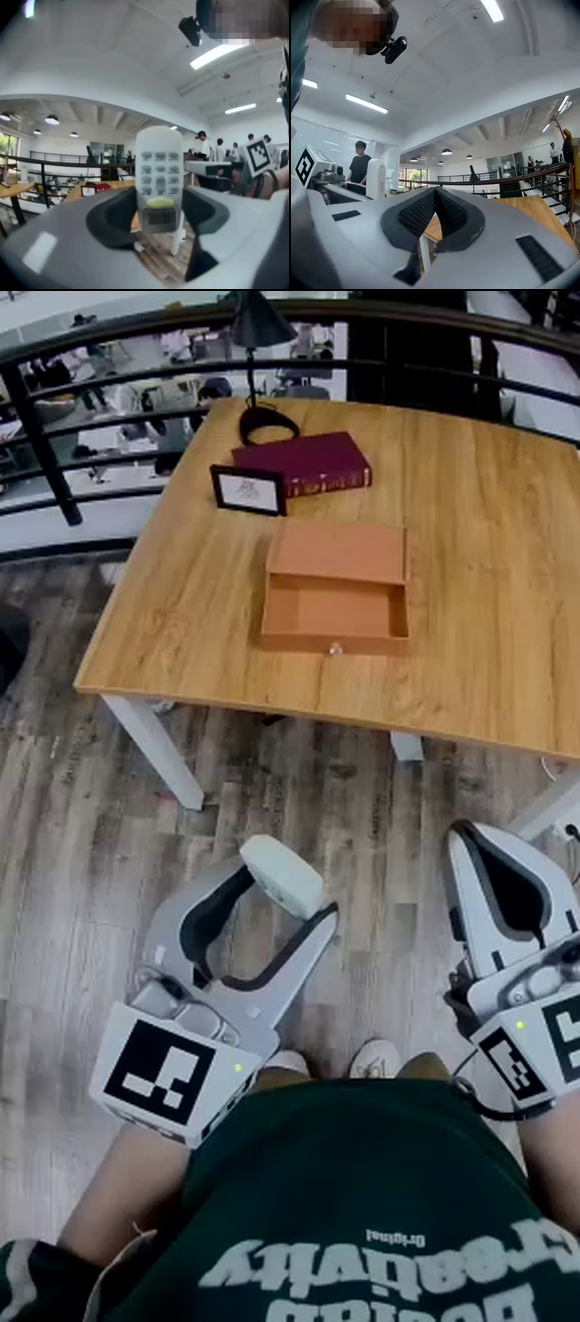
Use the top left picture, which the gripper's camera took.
From the camera's viewpoint, is the white remote control at [158, 172] closer in than the point at [97, 143]? True or false?
true

distance camera the point at [87, 91]
No need to be exact.
about 1.4 m

Which has the lower depth value, the point at [130, 140] or the point at [189, 113]?
the point at [189, 113]

How far is the point at [226, 103] from where the picture was taken? No need to be exact.
about 2.4 m

Compare the point at [179, 94] with the point at [106, 89]: which one is closer to the camera?
the point at [106, 89]

What distance is there between the white remote control at [158, 172] and the point at [179, 94]? No need to be exact.
about 3.4 m

If you measured straight from the point at [87, 91] to the point at [189, 113] with a ruler, what would you get? No need to be exact.
about 3.2 m

